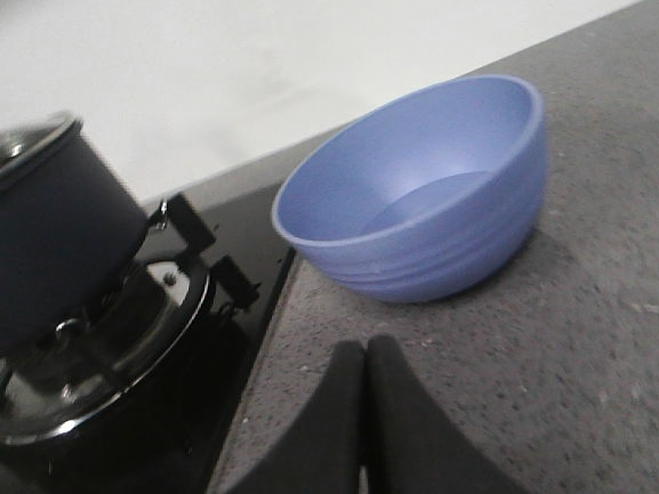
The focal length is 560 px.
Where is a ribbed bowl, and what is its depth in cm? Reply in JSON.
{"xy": [419, 199], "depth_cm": 34.9}
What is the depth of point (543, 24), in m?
0.522
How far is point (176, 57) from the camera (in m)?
0.571
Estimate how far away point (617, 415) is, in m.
0.203
